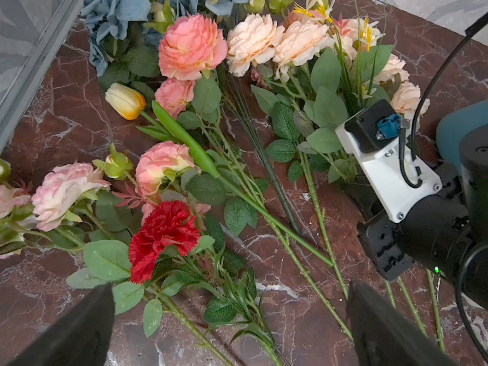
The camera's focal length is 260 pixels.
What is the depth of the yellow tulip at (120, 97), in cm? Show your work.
Real size ≈ 4.3 cm
Endpoints: (109, 88), (140, 112)
Size in pixels = √((140 − 109)² + (112 − 88)²) = 39 px
Distance from the camera = focal length × real size / size in pixels = 260 × 4.3 / 39 = 28.7 cm
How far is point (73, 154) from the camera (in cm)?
31.6
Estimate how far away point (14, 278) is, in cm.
27.6
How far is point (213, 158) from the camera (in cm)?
31.7
